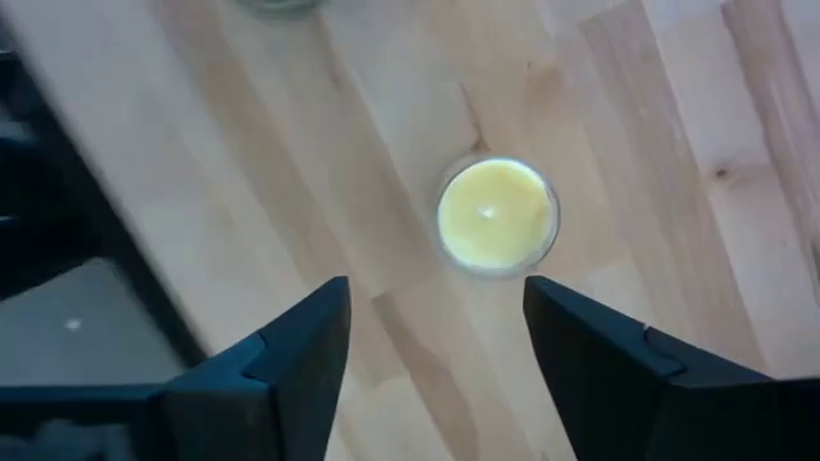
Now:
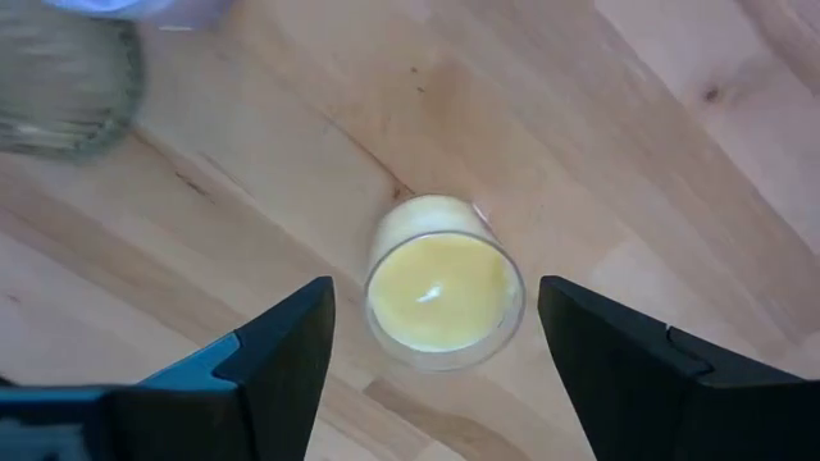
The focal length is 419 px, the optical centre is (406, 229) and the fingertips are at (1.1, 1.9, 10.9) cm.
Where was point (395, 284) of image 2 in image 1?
[461, 195]
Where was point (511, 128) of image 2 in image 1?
[577, 135]
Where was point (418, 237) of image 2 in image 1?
[497, 165]
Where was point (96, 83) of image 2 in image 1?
out of view
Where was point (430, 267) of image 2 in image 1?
[492, 192]
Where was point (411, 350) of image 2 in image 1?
[449, 252]
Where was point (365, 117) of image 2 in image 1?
[481, 83]
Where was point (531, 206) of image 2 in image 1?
[566, 199]
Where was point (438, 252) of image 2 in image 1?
[503, 183]
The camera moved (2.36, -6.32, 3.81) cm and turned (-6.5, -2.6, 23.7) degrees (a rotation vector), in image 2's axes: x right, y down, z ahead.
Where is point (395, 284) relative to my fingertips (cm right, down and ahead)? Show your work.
In image 1: (461, 195)
Lens distortion: small
Corrected for the turn = (461, 195) rotated by (6.5, 2.6, -23.7) degrees = (452, 124)
Disparity in y = 124 - 284 = -160 px
Pixels from centre = 124 - 229 = -105 px
Depth = (focal length × move down - pixels from centre × move ahead) / disparity = (419 × (-6.32) - (-105) × 3.81) / (-160) = (-2648.08 - (-400.05)) / (-160) = -2248.03 / (-160) = 14.1 cm
Right of the camera = (x - centre x) × depth / focal length = (395 - 406) × 14.1 / 419 = -0.4 cm
Down from the camera = (y - centre y) × depth / focal length = (284 - 229) × 14.1 / 419 = 1.9 cm
From the fingertips = (right, down, depth) - fingertips = (-0.4, 1.9, 14.1) - (1.1, 1.9, 10.9) = (-1.5, 0.0, 3.2) cm
If I closed now, would that point be between the fingertips? no
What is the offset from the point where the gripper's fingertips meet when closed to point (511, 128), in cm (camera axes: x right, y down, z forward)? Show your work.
In image 1: (577, 135)
Lens distortion: small
Corrected for the turn = (577, 135) rotated by (6.5, 2.6, -23.7) degrees = (541, 13)
Disparity in y = 13 - 128 = -115 px
Pixels from centre = 13 - 229 = -216 px
Depth = (focal length × move down - pixels from centre × move ahead) / disparity = (419 × (-6.32) - (-216) × 3.81) / (-115) = (-2648.08 - (-822.96)) / (-115) = -1825.12 / (-115) = 15.9 cm
Right of the camera = (x - centre x) × depth / focal length = (511 - 406) × 15.9 / 419 = 4.0 cm
Down from the camera = (y - centre y) × depth / focal length = (128 - 229) × 15.9 / 419 = -3.8 cm
From the fingertips = (right, down, depth) - fingertips = (4.0, -3.8, 15.9) - (1.1, 1.9, 10.9) = (2.9, -5.7, 5.0) cm
If I closed now, would that point be between the fingertips? no
